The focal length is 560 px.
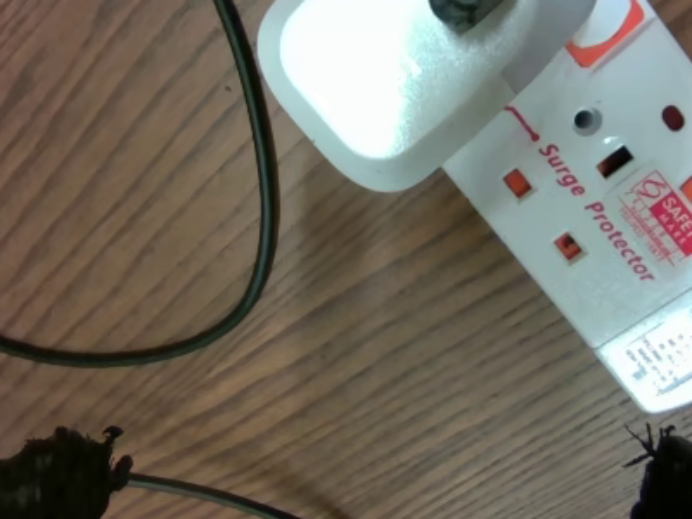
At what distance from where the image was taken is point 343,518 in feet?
0.728

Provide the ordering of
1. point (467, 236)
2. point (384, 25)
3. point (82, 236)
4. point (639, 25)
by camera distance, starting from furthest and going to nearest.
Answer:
point (82, 236), point (467, 236), point (639, 25), point (384, 25)

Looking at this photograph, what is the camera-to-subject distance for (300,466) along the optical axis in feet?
0.716

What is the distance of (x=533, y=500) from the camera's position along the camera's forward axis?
0.203 m

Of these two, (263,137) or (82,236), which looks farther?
(82,236)

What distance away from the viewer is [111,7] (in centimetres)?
17.9

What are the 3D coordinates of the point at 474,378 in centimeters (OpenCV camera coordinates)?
(4.5, 4.1, 19.3)

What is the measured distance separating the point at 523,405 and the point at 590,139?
0.098 m

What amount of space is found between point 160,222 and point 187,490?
0.104 meters

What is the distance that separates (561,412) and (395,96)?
13.2 cm

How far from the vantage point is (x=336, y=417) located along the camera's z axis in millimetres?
208

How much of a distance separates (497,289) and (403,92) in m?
0.090

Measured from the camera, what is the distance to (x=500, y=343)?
0.187 m

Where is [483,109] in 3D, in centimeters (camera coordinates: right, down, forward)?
(2.8, -3.1, 11.3)

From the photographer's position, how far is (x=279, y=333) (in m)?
0.202

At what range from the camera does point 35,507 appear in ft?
0.257

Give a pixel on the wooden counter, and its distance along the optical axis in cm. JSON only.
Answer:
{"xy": [38, 104], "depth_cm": 19.4}

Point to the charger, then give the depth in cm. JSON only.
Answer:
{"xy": [263, 191], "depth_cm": 18.6}

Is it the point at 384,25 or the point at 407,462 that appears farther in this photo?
the point at 407,462

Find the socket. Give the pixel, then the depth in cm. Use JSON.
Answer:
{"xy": [644, 243], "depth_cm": 14.3}

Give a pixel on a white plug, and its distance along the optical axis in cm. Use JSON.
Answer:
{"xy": [410, 70], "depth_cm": 11.1}
